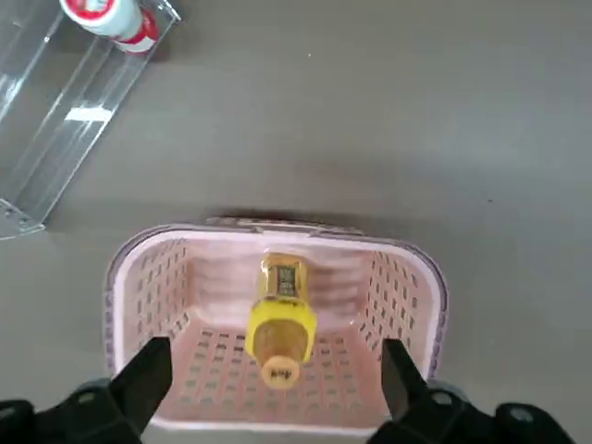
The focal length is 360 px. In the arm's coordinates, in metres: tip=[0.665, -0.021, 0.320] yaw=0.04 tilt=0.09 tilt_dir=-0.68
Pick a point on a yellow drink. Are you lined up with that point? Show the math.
Yellow drink: pixel (281, 314)
Spot straight below the gripper: (278, 219)
Error right in the image ≈ 0.002 m
Error up in the image ≈ -0.054 m
Image right, in the arm's axes = (cos(yaw), sin(yaw)) = (cos(0.04), sin(0.04)) = (0.999, 0.040)
Image up, in the arm's axes = (-sin(yaw), cos(yaw)) = (-0.040, 0.999)
Move = error right × image right + error up × image up = 0.002 × (0.999, 0.040) + (-0.054) × (-0.040, 0.999) = (0.004, -0.054) m
New position = tip + move = (0.665, -0.021) + (0.004, -0.054) = (0.669, -0.075) m
Length of the move = √(0.004² + (-0.054)²) = 0.054 m
Lined up (within 0.02 m)? 0.054 ≥ 0.02, so no
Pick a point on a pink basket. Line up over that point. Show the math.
Pink basket: pixel (411, 295)
Spot straight below the gripper: (278, 219)
Error right in the image ≈ 0.131 m
Error up in the image ≈ -0.055 m
Image right, in the arm's axes = (cos(yaw), sin(yaw)) = (cos(0.04), sin(0.04)) = (0.999, 0.040)
Image up, in the arm's axes = (-sin(yaw), cos(yaw)) = (-0.040, 0.999)
Move = error right × image right + error up × image up = 0.131 × (0.999, 0.040) + (-0.055) × (-0.040, 0.999) = (0.133, -0.050) m
New position = tip + move = (0.665, -0.021) + (0.133, -0.050) = (0.798, -0.071) m
Length of the move = √(0.133² + (-0.050)²) = 0.142 m
Already lined up (within 0.02 m)? 0.142 ≥ 0.02, so no
